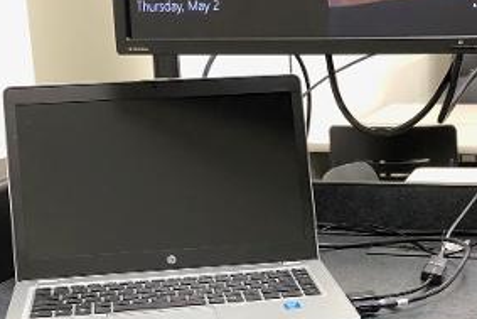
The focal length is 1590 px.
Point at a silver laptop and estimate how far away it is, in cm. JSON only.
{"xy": [160, 216], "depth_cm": 164.2}
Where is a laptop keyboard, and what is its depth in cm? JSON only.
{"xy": [171, 291], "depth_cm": 157.2}
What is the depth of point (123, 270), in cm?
162.7
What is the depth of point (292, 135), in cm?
167.9
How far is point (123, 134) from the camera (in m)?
1.640
